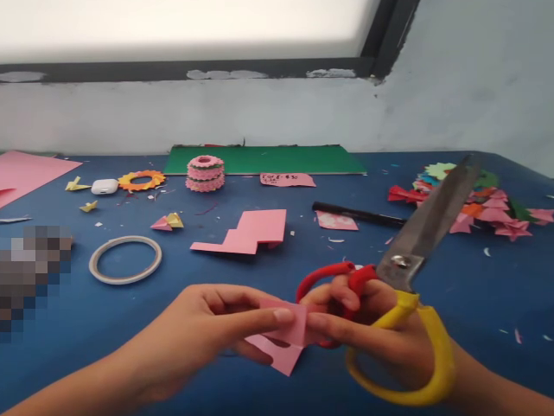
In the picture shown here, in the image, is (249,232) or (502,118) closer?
(249,232)

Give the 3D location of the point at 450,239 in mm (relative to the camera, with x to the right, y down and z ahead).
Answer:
(229, 55, 455)

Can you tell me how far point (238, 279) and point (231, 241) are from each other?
6.5 centimetres

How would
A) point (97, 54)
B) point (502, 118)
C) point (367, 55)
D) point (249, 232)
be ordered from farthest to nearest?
point (502, 118), point (367, 55), point (97, 54), point (249, 232)

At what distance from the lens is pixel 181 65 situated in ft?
1.562

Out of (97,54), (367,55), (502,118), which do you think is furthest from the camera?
(502,118)

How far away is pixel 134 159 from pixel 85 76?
8.96 inches

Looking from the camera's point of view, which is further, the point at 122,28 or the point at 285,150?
the point at 285,150

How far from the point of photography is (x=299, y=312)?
0.664 ft

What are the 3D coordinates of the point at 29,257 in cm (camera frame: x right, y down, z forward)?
(-31.1, 8.6, 30.2)

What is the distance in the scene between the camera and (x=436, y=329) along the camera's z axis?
18.8cm

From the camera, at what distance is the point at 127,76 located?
468 mm

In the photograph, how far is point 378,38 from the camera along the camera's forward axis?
52.8 centimetres

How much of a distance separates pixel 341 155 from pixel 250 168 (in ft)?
0.708

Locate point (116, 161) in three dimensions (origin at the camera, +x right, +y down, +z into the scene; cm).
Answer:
(-34.7, -13.5, 54.4)

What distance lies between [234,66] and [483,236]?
1.770 feet

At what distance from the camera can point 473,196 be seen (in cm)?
47.4

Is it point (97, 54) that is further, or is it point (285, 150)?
point (285, 150)

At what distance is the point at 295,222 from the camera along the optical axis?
17.45 inches

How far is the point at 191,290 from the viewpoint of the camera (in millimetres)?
208

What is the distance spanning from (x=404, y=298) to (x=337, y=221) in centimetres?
26.0

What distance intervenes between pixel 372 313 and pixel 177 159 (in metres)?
0.489

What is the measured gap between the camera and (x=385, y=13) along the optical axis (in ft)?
1.646
